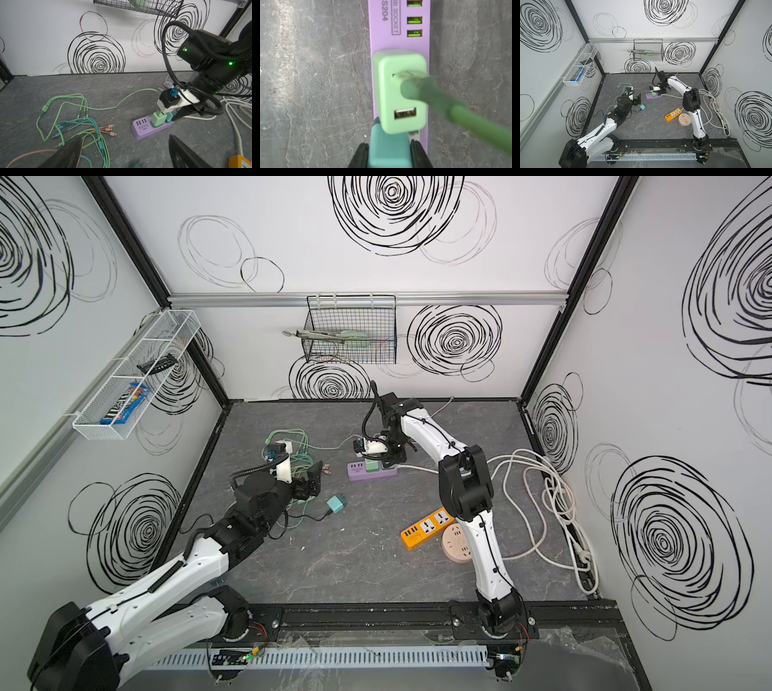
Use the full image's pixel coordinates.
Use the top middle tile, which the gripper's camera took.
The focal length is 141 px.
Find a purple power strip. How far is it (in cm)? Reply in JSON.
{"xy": [387, 8], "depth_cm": 10.9}
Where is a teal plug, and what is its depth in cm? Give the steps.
Location: (389, 160)
Edge pixels: (367, 159), (411, 159)
Span in the image = 411 - 367 = 44 px
Real span ≈ 2.4 cm
Depth = focal length × real span / span in the image = 141 × 2.4 / 44 = 7.7 cm
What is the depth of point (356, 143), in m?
0.160
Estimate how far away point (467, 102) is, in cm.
16.1
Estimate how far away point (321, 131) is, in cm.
15.5
